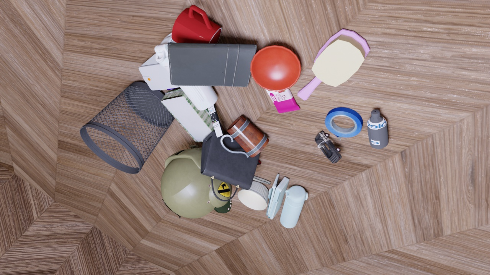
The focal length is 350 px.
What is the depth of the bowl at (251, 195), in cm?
129.5
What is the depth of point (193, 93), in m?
0.931
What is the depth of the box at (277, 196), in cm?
124.5
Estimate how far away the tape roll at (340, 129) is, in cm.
91.6
